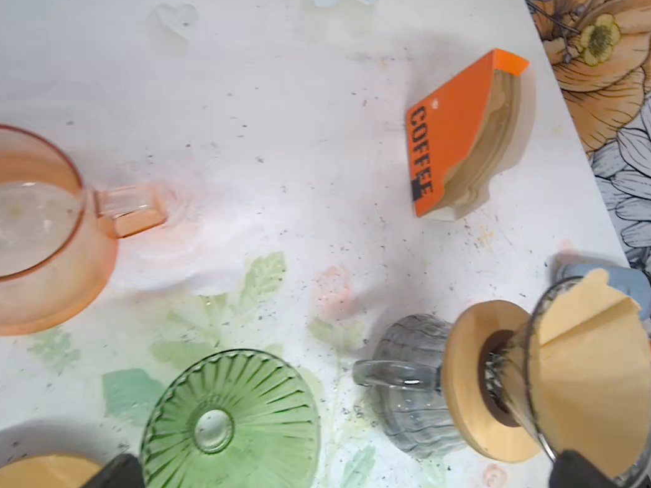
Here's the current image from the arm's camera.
Sideways, where's the wooden collar at (472, 391) compared to the fingertips?
A: left by 0.082 m B: right by 0.082 m
-> B
What side-to-side motion aligns the claw with the brown paper coffee filter at (592, 372)?
A: left by 0.149 m B: right by 0.149 m
-> B
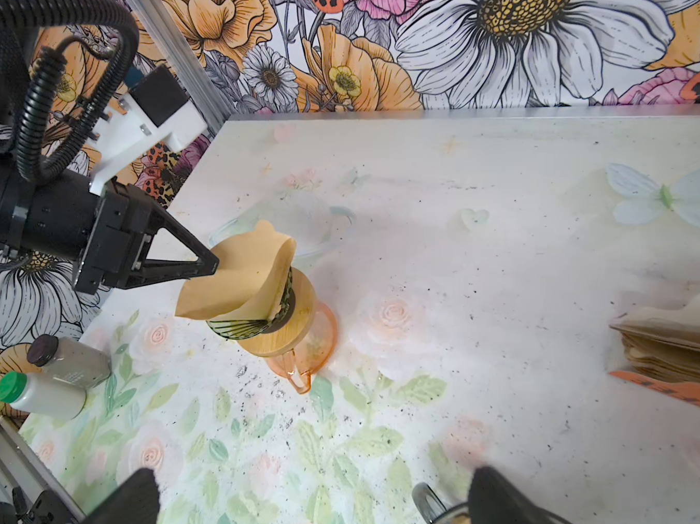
Sideways, where's the orange carafe at (318, 341) compared to the fingertips?
-> right by 0.010 m
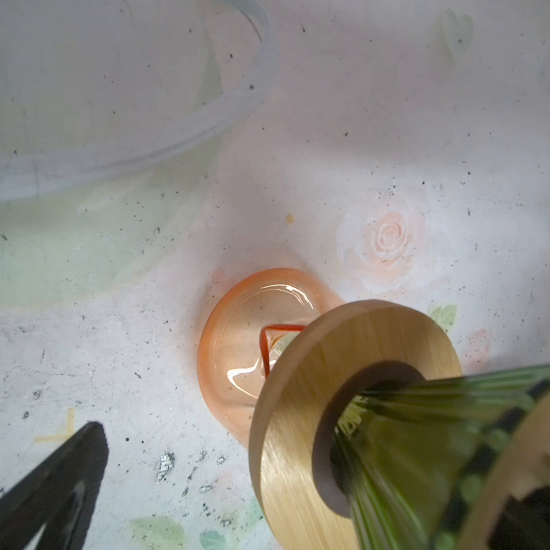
Sideways, where's the dripper at (423, 429) compared to the fingertips?
A: left by 0.042 m B: right by 0.042 m
-> B
